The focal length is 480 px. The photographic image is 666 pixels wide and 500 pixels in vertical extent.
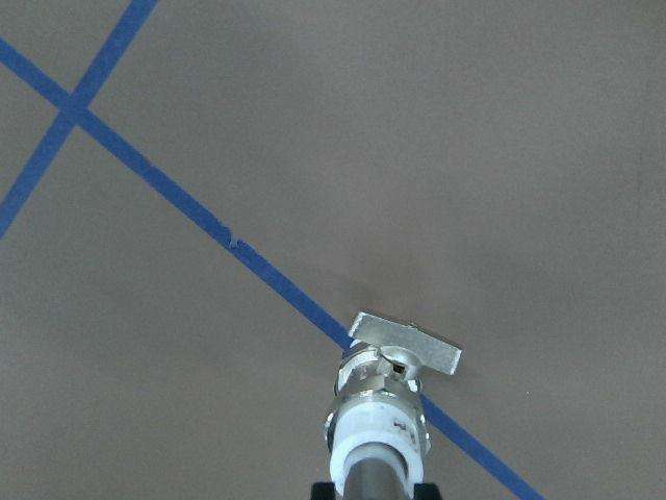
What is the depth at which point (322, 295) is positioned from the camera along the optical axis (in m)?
0.26

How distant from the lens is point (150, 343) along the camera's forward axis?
0.27m

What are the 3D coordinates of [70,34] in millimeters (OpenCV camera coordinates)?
(-129, -105, 235)

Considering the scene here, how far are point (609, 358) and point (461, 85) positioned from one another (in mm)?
162

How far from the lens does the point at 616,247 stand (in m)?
0.24

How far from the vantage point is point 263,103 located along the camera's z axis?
0.24m

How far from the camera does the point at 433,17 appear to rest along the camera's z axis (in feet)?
0.72

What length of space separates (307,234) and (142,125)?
0.329ft

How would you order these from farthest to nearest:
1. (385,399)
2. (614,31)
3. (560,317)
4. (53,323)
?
1. (53,323)
2. (560,317)
3. (614,31)
4. (385,399)

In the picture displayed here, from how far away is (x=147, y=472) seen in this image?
0.966 ft

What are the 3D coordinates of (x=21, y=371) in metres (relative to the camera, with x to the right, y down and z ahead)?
(-0.185, 0.073, 0.284)

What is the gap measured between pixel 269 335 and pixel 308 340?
0.02 metres

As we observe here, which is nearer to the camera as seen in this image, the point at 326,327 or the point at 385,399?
the point at 385,399

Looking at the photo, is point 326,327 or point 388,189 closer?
point 388,189

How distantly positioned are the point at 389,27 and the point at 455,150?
6.5 cm

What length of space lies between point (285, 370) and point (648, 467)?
0.21 m

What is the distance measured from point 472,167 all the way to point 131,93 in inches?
6.82

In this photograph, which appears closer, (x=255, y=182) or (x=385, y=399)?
(x=385, y=399)

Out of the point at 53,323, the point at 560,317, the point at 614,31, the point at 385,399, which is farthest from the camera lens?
the point at 53,323

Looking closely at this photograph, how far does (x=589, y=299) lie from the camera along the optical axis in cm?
24.7

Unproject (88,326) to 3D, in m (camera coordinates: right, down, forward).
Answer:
(-0.139, 0.045, 0.273)

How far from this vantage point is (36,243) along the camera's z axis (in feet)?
0.86

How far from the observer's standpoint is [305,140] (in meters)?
0.24
